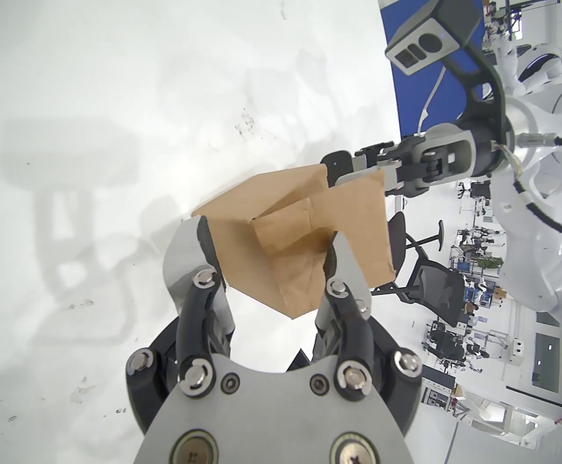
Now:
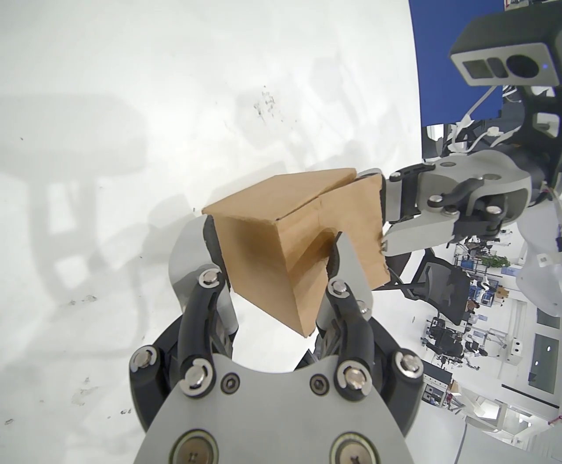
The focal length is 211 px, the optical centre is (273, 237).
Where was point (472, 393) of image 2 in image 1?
[476, 396]
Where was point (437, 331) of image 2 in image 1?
[438, 334]
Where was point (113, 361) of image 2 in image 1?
[110, 359]
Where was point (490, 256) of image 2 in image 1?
[486, 258]
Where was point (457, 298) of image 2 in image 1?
[455, 301]
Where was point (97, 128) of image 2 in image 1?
[95, 146]
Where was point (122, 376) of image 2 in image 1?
[117, 372]
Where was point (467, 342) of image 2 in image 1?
[468, 344]
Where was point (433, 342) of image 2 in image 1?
[434, 346]
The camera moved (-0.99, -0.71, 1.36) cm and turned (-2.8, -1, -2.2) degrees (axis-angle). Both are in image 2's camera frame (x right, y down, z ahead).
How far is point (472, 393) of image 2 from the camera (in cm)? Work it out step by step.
Match in image 1: (476, 396)
Lens distortion: too large to triangulate
Estimated depth ≈ 436.3 cm
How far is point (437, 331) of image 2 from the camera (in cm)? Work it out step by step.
Match in image 1: (438, 334)
Lens distortion: too large to triangulate
Estimated depth ≈ 427.1 cm
